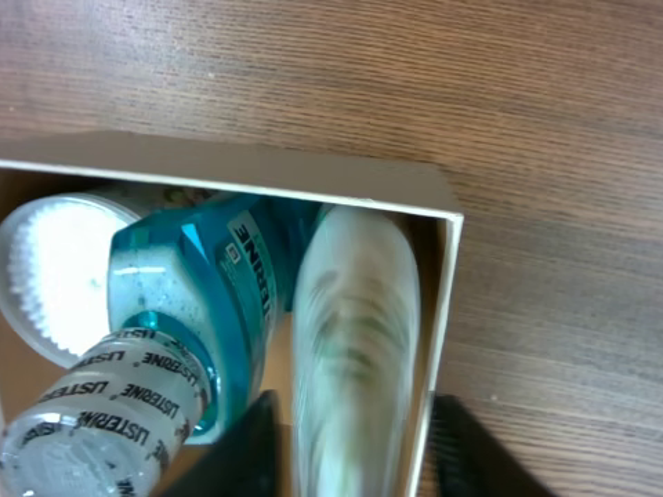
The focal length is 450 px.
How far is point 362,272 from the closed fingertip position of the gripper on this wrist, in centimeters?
4.6

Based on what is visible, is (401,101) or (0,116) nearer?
(401,101)

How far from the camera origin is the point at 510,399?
27.5 centimetres

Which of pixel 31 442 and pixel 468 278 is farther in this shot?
pixel 468 278

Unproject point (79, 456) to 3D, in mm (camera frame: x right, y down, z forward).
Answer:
(-48, 40, 90)

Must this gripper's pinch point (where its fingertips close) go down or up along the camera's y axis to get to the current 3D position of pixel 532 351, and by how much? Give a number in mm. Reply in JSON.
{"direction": "down", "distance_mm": 28}

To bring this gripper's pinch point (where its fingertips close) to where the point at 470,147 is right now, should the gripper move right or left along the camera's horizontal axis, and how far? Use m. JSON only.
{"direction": "right", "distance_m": 0.065}

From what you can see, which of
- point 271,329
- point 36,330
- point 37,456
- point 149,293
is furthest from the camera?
point 36,330

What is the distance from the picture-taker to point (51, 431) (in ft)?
0.298

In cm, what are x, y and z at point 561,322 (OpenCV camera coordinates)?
(13.6, 4.4, 25.3)

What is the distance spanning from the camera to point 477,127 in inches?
8.85

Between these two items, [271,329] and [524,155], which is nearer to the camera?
[271,329]

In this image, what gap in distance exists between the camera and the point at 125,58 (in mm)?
240

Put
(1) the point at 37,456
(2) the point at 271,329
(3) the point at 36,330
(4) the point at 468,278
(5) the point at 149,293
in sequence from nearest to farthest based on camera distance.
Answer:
(1) the point at 37,456, (5) the point at 149,293, (2) the point at 271,329, (3) the point at 36,330, (4) the point at 468,278

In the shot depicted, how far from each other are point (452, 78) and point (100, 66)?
0.183 metres

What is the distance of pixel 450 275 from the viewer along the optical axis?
0.477ft

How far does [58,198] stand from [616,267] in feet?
0.893

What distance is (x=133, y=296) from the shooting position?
124mm

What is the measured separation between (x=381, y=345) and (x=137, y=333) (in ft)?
0.205

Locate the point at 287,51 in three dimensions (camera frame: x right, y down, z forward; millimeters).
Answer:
(-21, -99, 226)

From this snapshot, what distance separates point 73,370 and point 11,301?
122 mm

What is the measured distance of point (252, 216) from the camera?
16.1 cm

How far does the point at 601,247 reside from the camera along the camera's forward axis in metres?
0.235

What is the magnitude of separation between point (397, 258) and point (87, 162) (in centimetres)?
11.6

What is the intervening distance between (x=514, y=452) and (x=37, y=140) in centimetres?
33.5

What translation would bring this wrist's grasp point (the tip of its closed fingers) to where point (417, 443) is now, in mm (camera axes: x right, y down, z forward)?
(27, 42, 78)

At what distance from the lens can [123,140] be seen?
0.227 metres
